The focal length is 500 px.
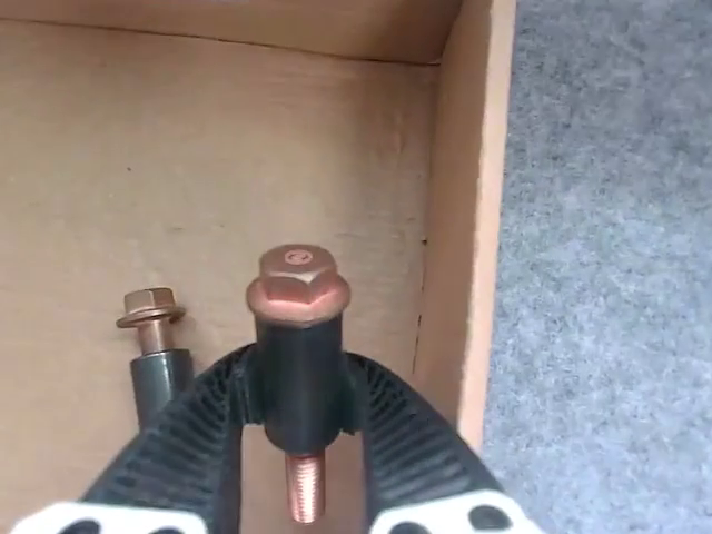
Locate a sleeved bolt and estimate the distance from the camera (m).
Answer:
[297,295], 0.099 m

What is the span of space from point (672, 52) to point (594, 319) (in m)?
0.102

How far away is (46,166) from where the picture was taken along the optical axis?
0.604 ft

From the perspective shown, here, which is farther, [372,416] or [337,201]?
[337,201]

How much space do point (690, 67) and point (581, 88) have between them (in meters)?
0.040

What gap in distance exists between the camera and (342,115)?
18.1cm

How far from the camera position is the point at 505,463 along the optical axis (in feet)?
0.533

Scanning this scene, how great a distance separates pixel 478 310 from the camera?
10.5 centimetres

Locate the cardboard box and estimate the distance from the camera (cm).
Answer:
(477,200), 11.0 cm

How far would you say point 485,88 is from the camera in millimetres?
114

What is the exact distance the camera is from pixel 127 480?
8.1 cm

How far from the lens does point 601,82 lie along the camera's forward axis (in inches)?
7.14

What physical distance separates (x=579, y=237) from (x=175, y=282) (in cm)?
14.0

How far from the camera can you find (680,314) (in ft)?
0.549

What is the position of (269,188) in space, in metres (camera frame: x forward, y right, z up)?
(0.178, -0.028, 0.025)

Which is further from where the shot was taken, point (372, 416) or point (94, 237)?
point (94, 237)

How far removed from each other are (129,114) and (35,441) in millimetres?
117

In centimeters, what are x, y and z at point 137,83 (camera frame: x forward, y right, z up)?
(18.8, -7.8, 6.5)
